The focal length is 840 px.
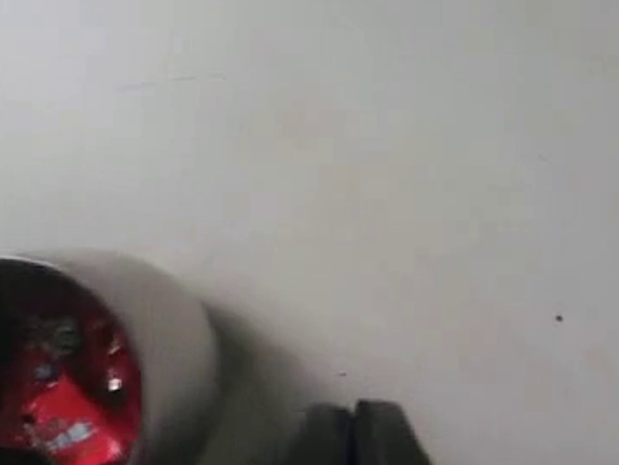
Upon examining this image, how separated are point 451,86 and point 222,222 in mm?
80

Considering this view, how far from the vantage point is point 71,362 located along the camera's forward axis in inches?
8.77

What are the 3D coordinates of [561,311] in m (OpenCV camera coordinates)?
(0.073, 0.023, 0.242)

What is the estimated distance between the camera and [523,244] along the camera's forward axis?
0.245 metres

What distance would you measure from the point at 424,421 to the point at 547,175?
8.1cm

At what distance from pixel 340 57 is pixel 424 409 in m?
0.108

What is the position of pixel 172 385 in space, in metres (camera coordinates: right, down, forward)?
(-0.031, 0.035, 0.195)

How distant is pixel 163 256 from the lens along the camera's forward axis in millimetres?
259

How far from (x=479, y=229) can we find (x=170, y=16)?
115mm

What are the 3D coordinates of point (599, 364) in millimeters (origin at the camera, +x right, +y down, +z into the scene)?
(83, 38, 239)

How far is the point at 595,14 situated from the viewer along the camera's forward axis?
0.248m

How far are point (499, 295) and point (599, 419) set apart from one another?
0.045m

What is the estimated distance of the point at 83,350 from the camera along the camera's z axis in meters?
0.223

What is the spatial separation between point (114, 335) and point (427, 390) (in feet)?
0.296

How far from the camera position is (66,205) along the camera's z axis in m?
0.265

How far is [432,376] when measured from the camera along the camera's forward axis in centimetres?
24.5

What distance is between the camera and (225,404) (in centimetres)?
25.3

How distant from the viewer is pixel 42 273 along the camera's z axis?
0.200m
